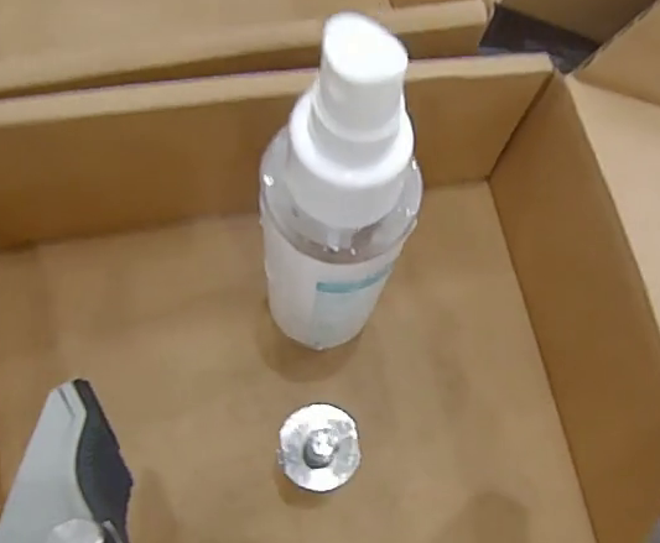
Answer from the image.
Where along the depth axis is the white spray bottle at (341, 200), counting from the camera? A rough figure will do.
I'd estimate 13 cm.
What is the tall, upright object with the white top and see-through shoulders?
It is a spray bottle with a white cap over its nozzle.
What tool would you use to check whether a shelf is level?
A spirit level
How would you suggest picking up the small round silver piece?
Come down from above and close gently on opposite sides of its round edge.
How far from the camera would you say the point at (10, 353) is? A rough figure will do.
About 23 cm from the camera.
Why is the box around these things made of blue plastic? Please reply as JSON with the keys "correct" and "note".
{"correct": false, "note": "The box is not blue plastic; it looks like plain brown cardboard."}
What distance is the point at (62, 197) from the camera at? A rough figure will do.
Approximately 22 cm.
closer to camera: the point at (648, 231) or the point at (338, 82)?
The point at (338, 82), by the look of it.
